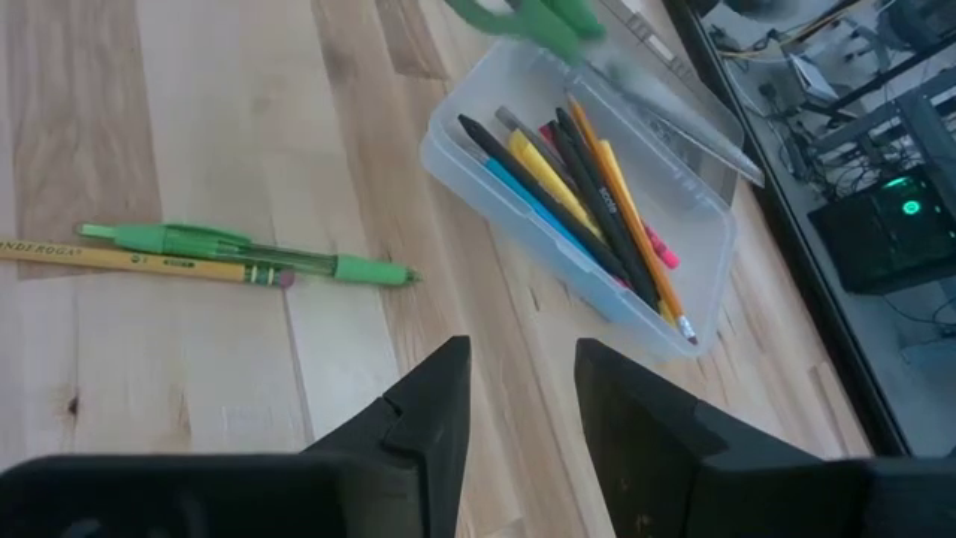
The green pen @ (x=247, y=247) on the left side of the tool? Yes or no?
Yes
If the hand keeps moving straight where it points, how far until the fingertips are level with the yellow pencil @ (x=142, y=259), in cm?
8.5 centimetres along the approach axis.
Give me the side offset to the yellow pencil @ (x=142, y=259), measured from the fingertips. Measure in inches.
About 5.7 inches to the left, I think.
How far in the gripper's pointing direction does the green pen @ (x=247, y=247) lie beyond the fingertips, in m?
0.107 metres from the fingertips.
